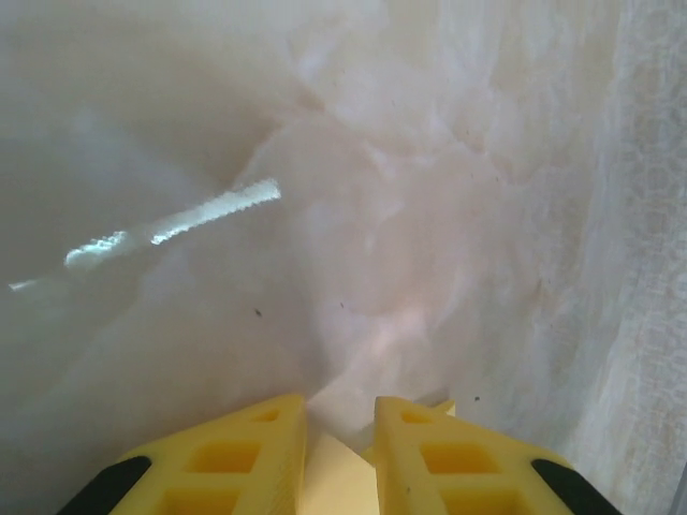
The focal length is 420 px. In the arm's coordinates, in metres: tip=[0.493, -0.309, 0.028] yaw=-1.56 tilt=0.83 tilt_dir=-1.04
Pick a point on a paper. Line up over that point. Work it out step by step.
Paper: at (335, 483)
Spot straight below the gripper: (318, 404)
Gap right in the image: about 0.007 m
Gap up in the image: about -0.023 m
Image right, in the arm's axes = (cos(yaw), sin(yaw)) = (cos(-1.56), sin(-1.56)) = (0.011, -1.000)
Image up, in the arm's axes = (-sin(yaw), cos(yaw)) = (1.000, 0.011)
Move = gap right * image right + gap up * image up = 0.007 * (0.011, -1.000) + (-0.023) * (1.000, 0.011) = (-0.023, -0.007) m
Target = tip + move = (0.493, -0.309) + (-0.023, -0.007) = (0.470, -0.316) m
Length of the move = sqrt((-0.023)^2 + (-0.007)^2) = 0.024 m
Lined up before the move (within 0.02 m)? 0.024 >= 0.02, so no
